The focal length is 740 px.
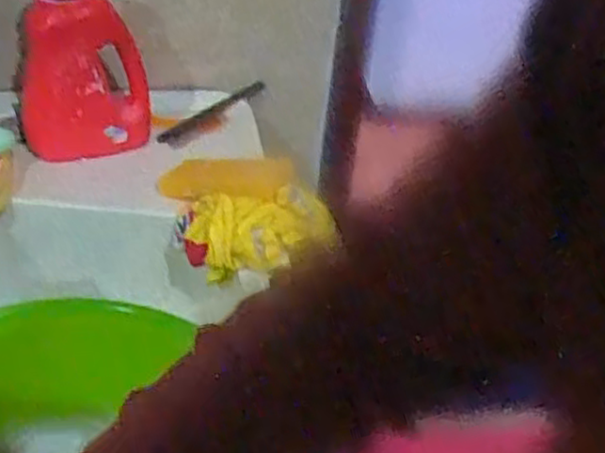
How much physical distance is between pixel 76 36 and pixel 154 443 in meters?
0.535

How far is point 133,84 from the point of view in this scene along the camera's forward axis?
86.0cm

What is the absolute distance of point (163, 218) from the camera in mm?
808

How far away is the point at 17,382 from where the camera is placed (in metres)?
0.701

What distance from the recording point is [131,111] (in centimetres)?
87.1

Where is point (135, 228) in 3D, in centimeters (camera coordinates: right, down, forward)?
(-18.4, 0.3, 80.0)

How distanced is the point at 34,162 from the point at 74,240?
0.111 metres

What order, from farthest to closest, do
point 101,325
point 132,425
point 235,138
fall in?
point 235,138 > point 101,325 > point 132,425

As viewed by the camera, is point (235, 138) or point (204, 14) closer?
point (204, 14)

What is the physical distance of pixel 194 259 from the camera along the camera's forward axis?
29.64 inches

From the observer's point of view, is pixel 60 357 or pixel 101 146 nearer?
pixel 60 357

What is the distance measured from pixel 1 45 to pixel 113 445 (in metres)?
0.740

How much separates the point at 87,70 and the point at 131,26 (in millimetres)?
90

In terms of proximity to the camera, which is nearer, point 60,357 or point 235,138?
point 60,357

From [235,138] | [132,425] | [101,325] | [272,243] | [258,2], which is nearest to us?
[132,425]

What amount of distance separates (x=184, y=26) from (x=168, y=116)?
111 mm

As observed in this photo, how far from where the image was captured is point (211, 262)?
738 millimetres

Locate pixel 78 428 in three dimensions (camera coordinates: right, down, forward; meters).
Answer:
(-0.220, 0.198, 0.715)

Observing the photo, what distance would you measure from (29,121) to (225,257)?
33.0 centimetres

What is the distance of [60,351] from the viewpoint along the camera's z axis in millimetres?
691

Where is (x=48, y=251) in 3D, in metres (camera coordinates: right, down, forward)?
(-0.282, 0.028, 0.807)

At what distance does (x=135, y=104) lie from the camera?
870 millimetres

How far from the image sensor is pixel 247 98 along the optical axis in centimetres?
98.8
